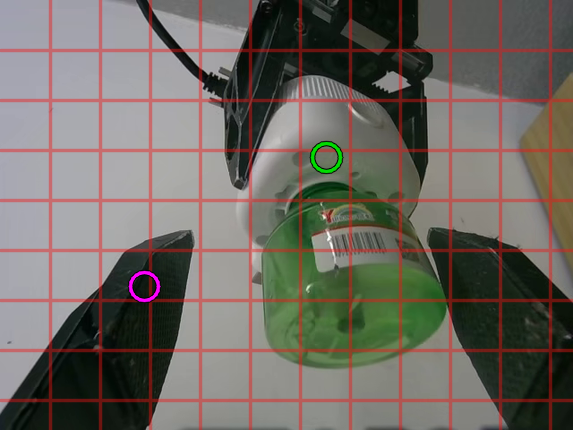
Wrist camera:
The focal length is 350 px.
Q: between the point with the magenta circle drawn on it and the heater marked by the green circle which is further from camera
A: heater marked by the green circle
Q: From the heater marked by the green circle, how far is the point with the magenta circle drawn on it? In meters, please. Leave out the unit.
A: 0.059
